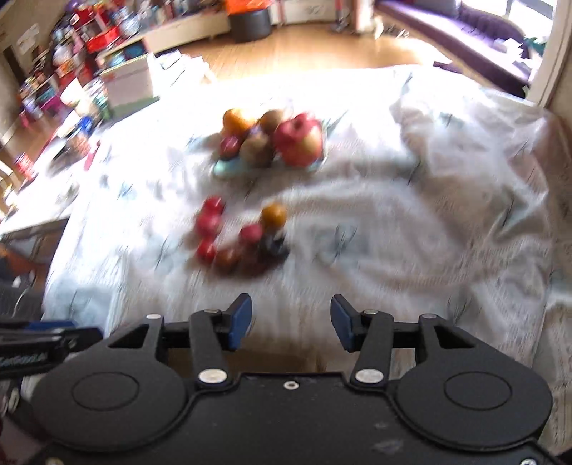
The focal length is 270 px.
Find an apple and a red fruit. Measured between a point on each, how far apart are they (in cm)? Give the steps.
Apple: at (296, 137), depth ≈ 36.0 cm
Red fruit: at (205, 252), depth ≈ 35.8 cm
Difference in the image plane ≈ 20.5 cm
Depth difference = 36.0 − 35.8 = 0.2 cm
Distance = √(difference in the image plane² + depth difference²) = √(20.5² + 0.2²) = 20.5 cm
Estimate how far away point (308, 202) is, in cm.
39.0
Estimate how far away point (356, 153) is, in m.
0.404
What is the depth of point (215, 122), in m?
0.502
